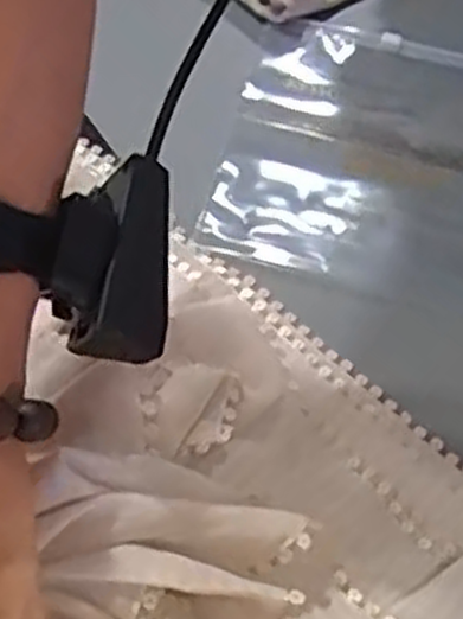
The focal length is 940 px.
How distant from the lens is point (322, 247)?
0.521 m

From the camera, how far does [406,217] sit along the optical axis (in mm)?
535

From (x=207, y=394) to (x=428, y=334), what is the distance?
13.1 cm

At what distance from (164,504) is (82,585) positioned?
4.2 cm

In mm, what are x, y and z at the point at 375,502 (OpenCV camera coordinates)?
(63, 85, 410)

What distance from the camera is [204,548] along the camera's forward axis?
13.70 inches

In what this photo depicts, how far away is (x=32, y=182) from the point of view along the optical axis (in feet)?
1.030

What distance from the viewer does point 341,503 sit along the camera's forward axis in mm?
407

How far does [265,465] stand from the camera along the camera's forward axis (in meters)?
0.414

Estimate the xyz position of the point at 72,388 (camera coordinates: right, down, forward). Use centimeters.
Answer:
(-6.2, 3.1, 36.3)

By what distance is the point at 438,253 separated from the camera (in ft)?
1.703

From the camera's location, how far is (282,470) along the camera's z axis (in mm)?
415

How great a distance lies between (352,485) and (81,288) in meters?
0.166

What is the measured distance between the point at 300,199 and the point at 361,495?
0.641 feet

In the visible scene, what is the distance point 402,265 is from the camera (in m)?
0.514

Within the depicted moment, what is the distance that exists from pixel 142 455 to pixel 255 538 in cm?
5.3

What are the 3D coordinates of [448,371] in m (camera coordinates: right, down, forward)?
(0.108, 0.031, 0.471)

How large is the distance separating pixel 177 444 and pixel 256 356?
61mm
